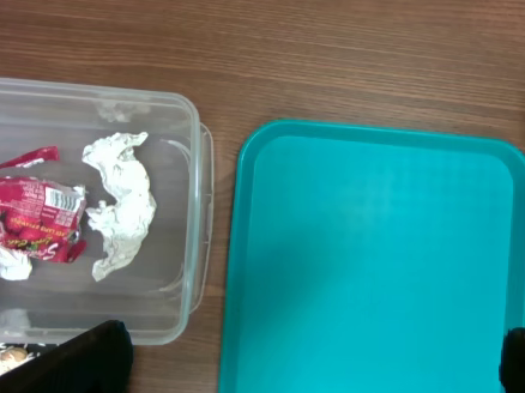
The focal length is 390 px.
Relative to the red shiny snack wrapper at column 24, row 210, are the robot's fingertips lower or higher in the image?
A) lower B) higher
A)
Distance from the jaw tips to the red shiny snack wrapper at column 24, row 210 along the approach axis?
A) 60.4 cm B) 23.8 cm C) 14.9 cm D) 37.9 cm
B)
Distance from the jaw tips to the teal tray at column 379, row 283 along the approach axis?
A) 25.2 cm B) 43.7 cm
A)
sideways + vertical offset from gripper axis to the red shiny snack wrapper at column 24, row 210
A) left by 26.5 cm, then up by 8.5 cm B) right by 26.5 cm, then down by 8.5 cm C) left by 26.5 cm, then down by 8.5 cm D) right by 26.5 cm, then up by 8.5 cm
C)
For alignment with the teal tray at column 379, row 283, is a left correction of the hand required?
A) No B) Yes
A)
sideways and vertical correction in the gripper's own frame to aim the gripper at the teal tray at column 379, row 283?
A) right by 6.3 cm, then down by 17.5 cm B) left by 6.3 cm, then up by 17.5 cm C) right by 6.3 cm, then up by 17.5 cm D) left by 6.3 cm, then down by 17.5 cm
A)
